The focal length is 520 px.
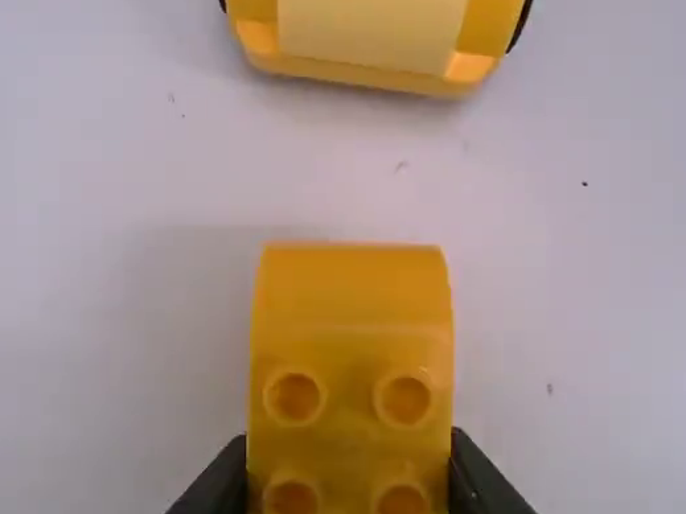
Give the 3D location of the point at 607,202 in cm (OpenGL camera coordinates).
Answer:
(6.3, 1.3, -12.2)

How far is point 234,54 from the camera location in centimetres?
12.0

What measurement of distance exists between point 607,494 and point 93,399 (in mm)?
121

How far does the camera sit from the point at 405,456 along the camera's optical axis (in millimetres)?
78

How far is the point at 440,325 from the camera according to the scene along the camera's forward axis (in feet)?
0.26

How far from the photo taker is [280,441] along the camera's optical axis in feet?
0.26

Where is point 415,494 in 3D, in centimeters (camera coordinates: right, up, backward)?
(1.1, -3.6, -7.8)

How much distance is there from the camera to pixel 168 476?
0.377ft

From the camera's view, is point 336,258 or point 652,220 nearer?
point 336,258

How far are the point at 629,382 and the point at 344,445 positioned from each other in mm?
79

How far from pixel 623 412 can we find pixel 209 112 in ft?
0.39

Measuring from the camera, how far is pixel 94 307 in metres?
0.12

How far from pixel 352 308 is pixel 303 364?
0.45 inches

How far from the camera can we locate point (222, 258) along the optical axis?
118 mm

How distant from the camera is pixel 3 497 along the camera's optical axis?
0.11 metres

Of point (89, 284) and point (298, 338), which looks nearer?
point (298, 338)

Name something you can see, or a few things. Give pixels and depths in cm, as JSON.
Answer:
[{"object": "yellow curved brick", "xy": [350, 386], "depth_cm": 7.9}]
